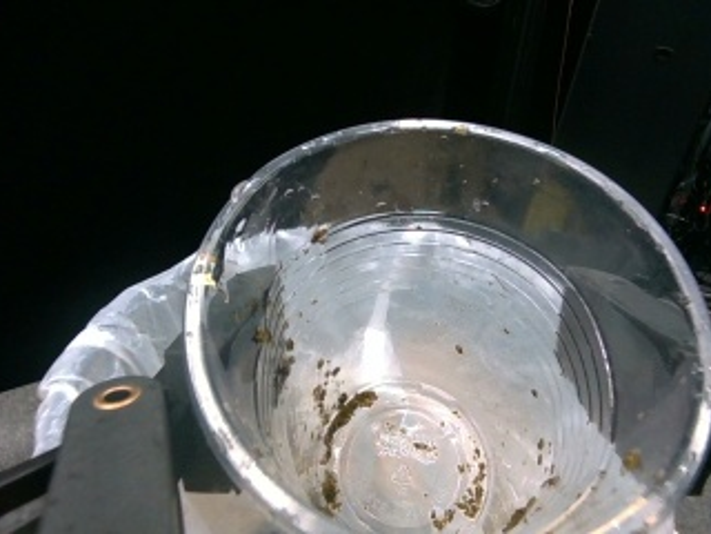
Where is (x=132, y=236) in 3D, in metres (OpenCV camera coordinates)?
(-0.403, -0.054, 0.893)

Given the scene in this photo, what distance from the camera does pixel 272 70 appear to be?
37.49 inches

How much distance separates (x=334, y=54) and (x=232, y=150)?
30.8 centimetres

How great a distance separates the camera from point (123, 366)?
219mm

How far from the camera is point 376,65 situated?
1.13 metres

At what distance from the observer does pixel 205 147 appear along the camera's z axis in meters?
0.93

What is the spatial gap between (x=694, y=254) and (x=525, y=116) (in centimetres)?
105.0

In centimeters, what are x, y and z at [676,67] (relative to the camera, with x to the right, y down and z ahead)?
(88.2, -54.7, 127.4)

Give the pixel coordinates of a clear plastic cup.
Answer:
[447, 334]

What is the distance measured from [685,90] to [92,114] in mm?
1453

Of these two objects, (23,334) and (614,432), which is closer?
(614,432)

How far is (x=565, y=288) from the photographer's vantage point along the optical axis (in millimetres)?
117

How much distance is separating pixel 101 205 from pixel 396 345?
0.81 metres

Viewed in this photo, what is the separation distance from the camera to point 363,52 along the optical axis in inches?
42.78

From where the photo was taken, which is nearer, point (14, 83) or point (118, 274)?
point (14, 83)

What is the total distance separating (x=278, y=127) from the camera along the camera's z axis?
1.02 metres

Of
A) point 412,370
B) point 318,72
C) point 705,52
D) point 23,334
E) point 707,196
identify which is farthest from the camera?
point 707,196

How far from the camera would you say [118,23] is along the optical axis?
0.74 m
